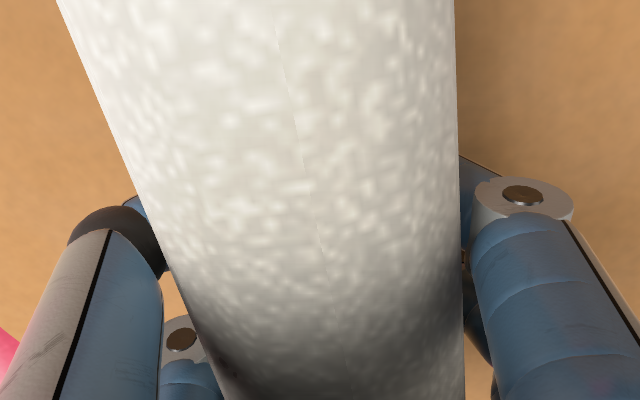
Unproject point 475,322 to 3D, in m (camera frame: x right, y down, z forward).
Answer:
(0.040, 0.032, 0.107)

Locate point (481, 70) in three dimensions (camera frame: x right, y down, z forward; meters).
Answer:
(0.052, -0.041, 0.132)

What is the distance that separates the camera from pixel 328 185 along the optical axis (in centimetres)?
4.8

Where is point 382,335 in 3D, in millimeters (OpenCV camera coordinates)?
(9, 20, 61)

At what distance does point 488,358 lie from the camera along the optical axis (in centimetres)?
10.3

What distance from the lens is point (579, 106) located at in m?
0.14

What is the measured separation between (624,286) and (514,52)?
0.391 ft

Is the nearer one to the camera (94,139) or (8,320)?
(94,139)

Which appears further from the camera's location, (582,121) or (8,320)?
(8,320)

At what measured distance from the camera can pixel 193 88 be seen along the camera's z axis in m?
0.04

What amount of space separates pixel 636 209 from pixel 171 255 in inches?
6.82

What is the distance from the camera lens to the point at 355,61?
0.144 feet

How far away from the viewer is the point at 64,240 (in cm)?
16.6

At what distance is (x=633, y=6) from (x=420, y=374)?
0.13 metres

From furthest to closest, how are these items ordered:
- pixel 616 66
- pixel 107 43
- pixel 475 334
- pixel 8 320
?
pixel 8 320
pixel 616 66
pixel 475 334
pixel 107 43

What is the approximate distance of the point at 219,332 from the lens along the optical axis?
0.211 ft

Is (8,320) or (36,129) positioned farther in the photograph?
(8,320)

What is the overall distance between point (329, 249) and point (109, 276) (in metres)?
0.04

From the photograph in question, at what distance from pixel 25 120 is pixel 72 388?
0.421 ft

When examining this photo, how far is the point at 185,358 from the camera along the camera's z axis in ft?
0.32

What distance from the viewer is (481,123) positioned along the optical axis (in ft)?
0.46

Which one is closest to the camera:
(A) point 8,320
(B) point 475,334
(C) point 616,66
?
(B) point 475,334
